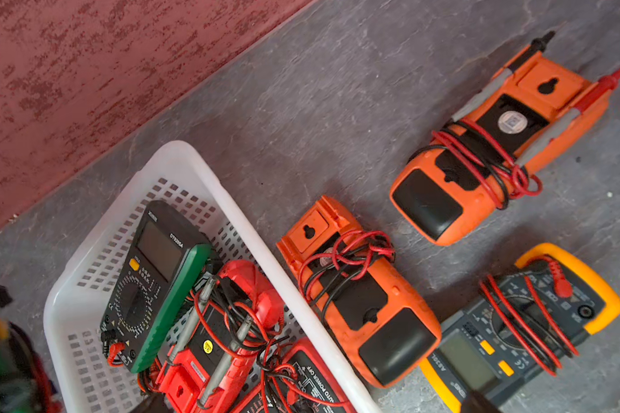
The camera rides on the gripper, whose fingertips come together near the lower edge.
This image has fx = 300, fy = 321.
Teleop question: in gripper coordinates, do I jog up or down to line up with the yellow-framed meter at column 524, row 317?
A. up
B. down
B

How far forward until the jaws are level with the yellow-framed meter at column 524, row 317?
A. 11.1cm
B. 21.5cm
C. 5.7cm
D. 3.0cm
A

